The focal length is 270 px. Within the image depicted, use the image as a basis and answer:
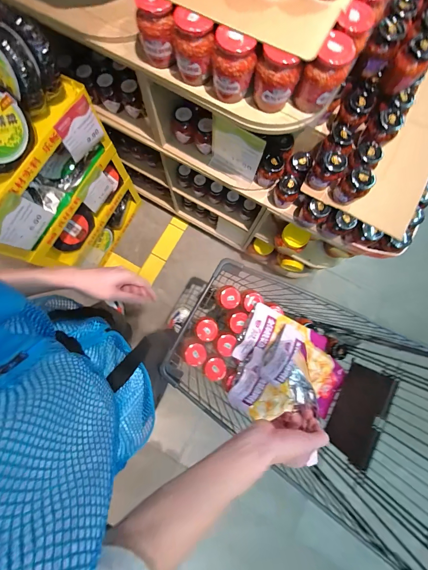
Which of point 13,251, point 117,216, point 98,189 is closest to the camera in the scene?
point 13,251

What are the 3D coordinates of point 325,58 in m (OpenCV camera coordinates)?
(0.185, -0.381, 0.397)

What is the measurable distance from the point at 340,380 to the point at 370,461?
228mm

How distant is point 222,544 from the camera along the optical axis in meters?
1.564

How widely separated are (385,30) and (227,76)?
369mm

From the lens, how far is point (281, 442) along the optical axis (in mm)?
494

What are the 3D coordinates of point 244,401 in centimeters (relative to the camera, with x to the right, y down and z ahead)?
(9.2, 34.1, 93.4)

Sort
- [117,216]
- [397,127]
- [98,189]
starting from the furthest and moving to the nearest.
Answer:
[117,216] > [98,189] > [397,127]

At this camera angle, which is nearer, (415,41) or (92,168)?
(415,41)

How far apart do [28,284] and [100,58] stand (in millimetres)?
757

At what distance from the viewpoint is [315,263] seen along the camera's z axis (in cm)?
112.3

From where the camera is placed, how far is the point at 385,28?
48.6 cm

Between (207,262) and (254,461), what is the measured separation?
115.3cm

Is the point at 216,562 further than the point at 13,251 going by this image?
Yes

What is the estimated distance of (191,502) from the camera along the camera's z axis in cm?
43.3

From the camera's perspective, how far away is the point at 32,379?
309mm

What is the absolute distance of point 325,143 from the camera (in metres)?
0.644

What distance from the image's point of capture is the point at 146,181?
1.373 metres

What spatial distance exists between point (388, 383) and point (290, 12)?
97.2cm

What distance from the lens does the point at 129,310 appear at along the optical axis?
1.501m

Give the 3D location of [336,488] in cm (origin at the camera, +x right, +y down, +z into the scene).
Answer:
(34.3, 55.2, 89.8)

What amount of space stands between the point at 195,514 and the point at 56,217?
3.008ft
